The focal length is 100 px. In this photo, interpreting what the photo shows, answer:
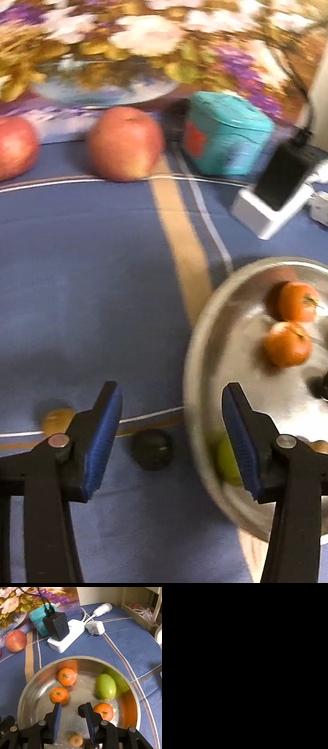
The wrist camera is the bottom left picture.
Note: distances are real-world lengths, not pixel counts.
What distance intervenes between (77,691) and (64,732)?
89 mm

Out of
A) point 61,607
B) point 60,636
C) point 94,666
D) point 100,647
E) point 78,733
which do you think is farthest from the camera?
point 61,607

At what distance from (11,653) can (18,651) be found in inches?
1.92

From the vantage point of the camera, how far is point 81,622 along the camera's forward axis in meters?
0.265

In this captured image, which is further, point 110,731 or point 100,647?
point 100,647

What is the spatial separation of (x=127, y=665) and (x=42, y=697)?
0.213 metres

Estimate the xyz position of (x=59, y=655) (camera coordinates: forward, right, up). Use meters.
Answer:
(0.246, -0.054, 0.034)

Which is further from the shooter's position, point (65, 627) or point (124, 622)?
point (124, 622)

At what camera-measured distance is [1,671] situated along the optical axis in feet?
0.773

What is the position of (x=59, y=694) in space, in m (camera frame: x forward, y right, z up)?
(0.164, -0.038, -0.048)

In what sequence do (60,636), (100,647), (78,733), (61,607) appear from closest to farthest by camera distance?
(78,733)
(60,636)
(100,647)
(61,607)

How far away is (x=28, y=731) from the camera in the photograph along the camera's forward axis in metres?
0.056

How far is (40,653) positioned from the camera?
0.821 feet

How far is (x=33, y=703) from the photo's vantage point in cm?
17.5

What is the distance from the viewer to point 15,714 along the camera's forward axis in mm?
169

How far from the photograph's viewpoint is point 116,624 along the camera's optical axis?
0.984 ft

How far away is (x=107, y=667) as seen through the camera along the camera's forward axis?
184 millimetres

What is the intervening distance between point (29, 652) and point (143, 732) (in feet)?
1.198

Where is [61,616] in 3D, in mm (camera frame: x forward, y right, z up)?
(183, -40, 115)

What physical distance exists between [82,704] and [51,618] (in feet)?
0.617

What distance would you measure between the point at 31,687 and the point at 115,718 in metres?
0.184

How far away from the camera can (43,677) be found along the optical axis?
0.192m
